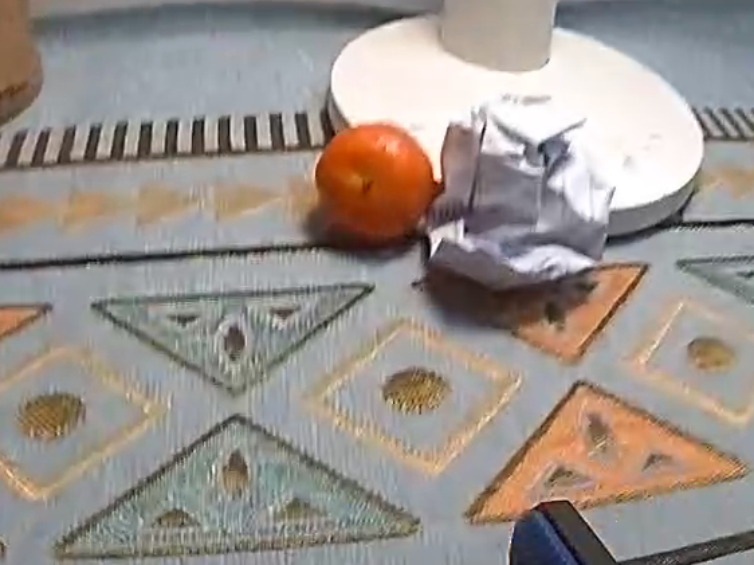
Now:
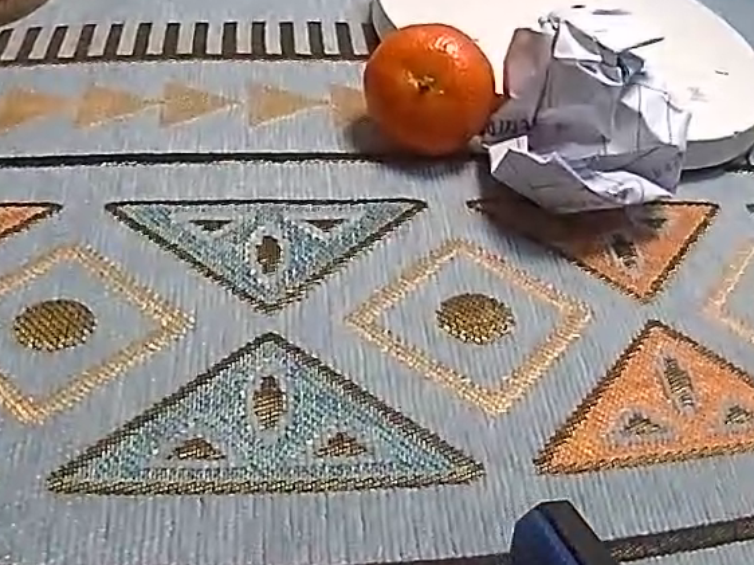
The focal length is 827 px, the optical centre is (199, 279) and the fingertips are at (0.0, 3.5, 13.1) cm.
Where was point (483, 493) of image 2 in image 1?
[419, 544]
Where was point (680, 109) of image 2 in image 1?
[604, 184]
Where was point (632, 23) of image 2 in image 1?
[557, 109]
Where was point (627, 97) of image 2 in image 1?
[551, 179]
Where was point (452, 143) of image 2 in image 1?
[398, 230]
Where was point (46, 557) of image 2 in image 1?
out of view
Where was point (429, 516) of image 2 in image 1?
out of view
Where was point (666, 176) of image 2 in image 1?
[592, 247]
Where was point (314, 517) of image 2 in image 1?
out of view
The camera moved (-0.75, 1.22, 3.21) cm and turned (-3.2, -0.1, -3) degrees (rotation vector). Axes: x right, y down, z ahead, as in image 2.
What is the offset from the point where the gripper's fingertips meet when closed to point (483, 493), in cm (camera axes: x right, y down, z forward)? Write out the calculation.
In image 1: (419, 544)
Lens distortion: noticeable, but triangulation still works here
Without the rotation = (419, 544) rotated by (3.2, 0.1, 3) degrees = (404, 505)
Disparity in x = 404 - 483 = -79 px
Pixels from centre = 404 - 199 = 205 px
Depth = (focal length * move right - pixels from centre * move ahead) / disparity = (827 * (-0.75) - 205 * 3.21) / (-79) = (-620.25 - 658.05) / (-79) = -1278.3 / (-79) = 16.2 cm
Right of the camera ≈ 6.0 cm
Down from the camera ≈ 4.5 cm
Offset = (right, down, depth) - fingertips = (6.0, 4.5, 16.2) - (0.0, 3.5, 13.1) = (6.0, 1.0, 3.1) cm
If I closed now, would that point be between the fingertips? no
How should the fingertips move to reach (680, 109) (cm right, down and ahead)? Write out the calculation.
In image 1: (604, 184)
Lens distortion: too large to triangulate
Depth by eye ≈ 20.2 cm
Right of the camera ≈ 13.6 cm
Down from the camera ≈ -4.8 cm
Offset = (right, down, depth) - fingertips = (13.6, -4.8, 20.2) - (0.0, 3.5, 13.1) = (13.6, -8.3, 7.1) cm
If I closed now, would that point be between the fingertips? no
